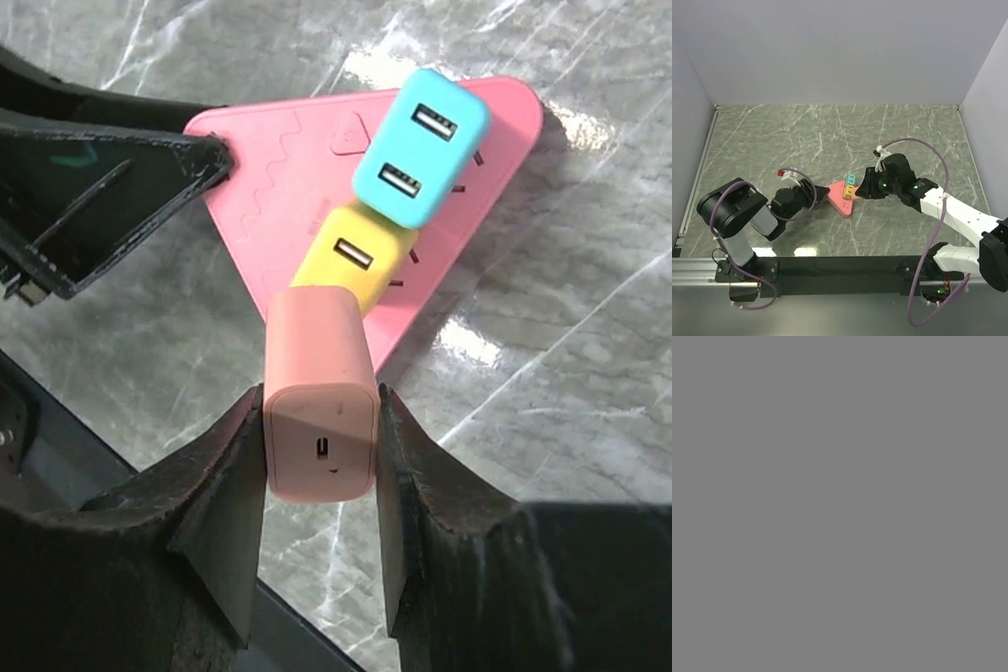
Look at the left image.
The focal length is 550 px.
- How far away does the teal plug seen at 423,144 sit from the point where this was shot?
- 151 mm
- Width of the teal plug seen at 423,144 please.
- 26 mm
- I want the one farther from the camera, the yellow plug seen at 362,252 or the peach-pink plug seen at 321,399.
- the yellow plug
